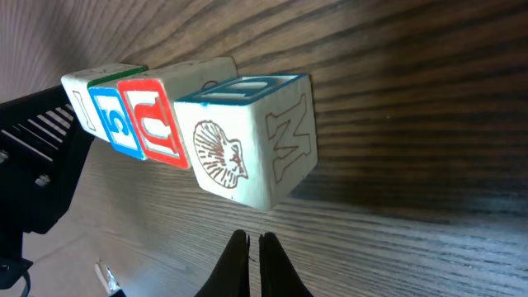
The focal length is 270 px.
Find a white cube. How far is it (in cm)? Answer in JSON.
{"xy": [246, 120], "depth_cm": 6.3}
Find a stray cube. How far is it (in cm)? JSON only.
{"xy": [85, 78], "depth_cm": 11.7}
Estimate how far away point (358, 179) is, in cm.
8.5
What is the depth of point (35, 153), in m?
0.147
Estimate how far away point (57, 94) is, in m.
0.149
